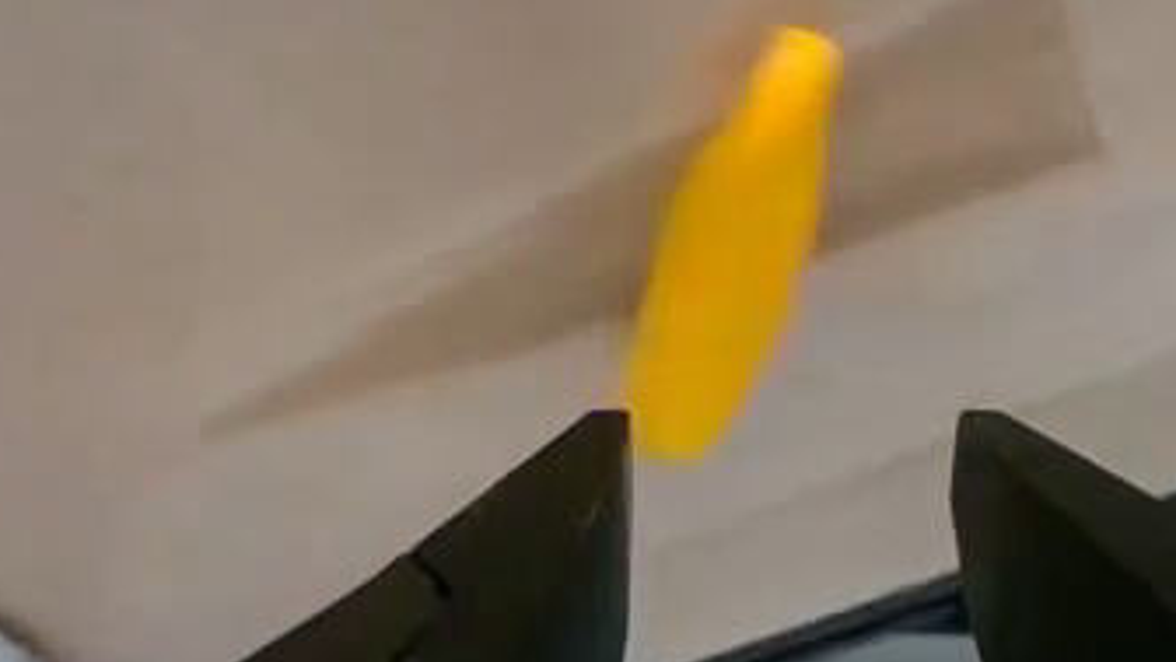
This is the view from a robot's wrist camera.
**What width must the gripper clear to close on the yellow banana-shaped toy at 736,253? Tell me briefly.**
Somewhere near 0.017 meters.

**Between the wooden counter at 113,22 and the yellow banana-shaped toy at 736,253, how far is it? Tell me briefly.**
I'd say 0.065 meters.

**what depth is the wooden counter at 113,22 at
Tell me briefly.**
Maybe 0.104 meters.

